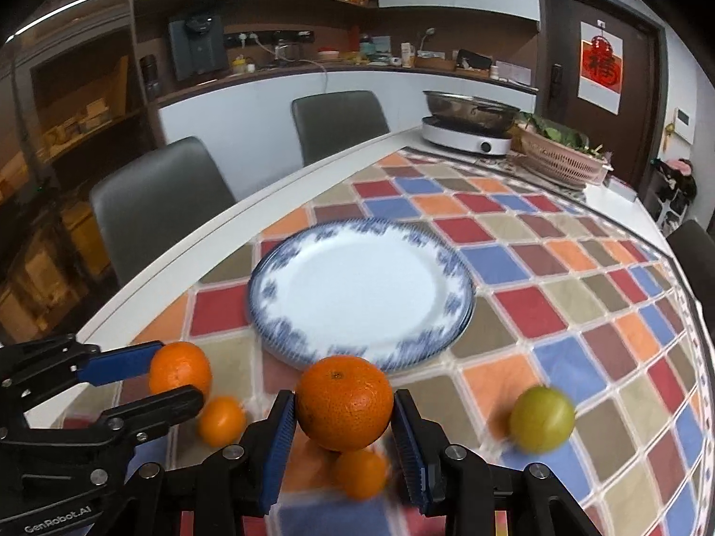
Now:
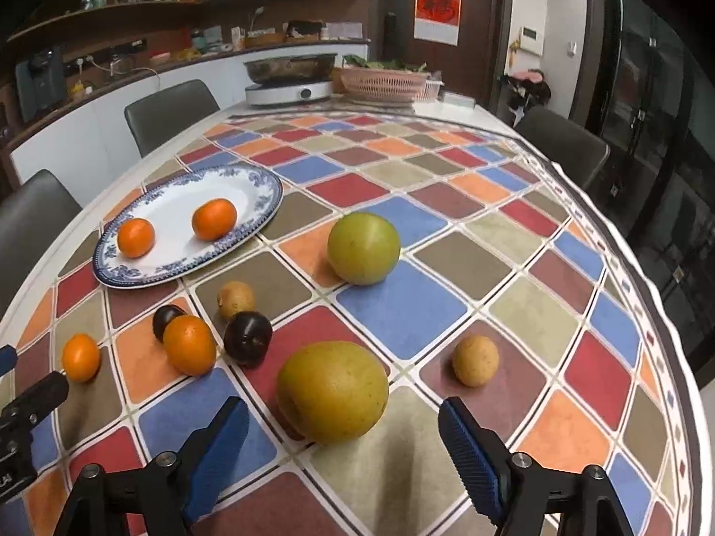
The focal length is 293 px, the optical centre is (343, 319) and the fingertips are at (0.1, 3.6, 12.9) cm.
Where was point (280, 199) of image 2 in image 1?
[472, 309]
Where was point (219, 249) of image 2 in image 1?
[405, 357]
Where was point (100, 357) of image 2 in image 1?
[241, 423]
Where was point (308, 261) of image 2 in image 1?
[486, 402]
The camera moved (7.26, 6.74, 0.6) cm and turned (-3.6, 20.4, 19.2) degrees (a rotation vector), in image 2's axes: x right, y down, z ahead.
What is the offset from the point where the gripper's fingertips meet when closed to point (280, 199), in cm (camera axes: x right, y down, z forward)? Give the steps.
In image 1: (472, 309)
Lens distortion: too large to triangulate
Depth ≈ 25.5 cm
Right of the camera ≈ -5.9 cm
Down from the camera ≈ -11.3 cm
From the fingertips = (right, down, depth) - fingertips = (-5.9, -11.3, 25.5) - (0.1, 3.6, 12.9) = (-6.0, -14.9, 12.6) cm
Would closing now pinch that exact spot? no
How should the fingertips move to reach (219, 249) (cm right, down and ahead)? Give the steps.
In image 1: (405, 357)
Lens distortion: too large to triangulate
Depth ≈ 21.2 cm
Right of the camera ≈ -9.8 cm
Down from the camera ≈ -5.6 cm
From the fingertips = (right, down, depth) - fingertips = (-9.8, -5.6, 21.2) - (0.1, 3.6, 12.9) = (-9.9, -9.2, 8.3) cm
Would closing now pinch that exact spot? no
